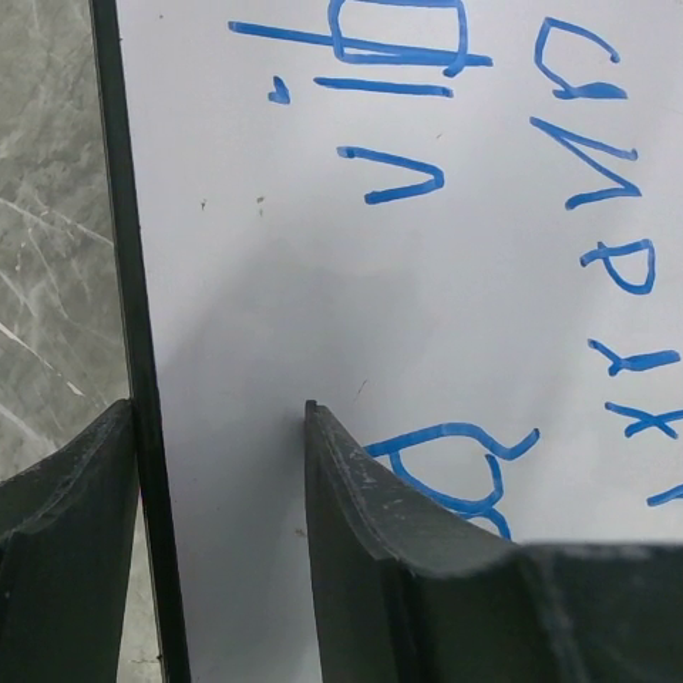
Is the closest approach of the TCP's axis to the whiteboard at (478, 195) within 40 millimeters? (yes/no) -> No
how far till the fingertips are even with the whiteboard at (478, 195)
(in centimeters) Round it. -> Still 7 centimeters.
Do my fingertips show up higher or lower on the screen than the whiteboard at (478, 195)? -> In the 2D image, the fingertips appear lower than the whiteboard at (478, 195).
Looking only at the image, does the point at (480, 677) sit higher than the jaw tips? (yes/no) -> No.
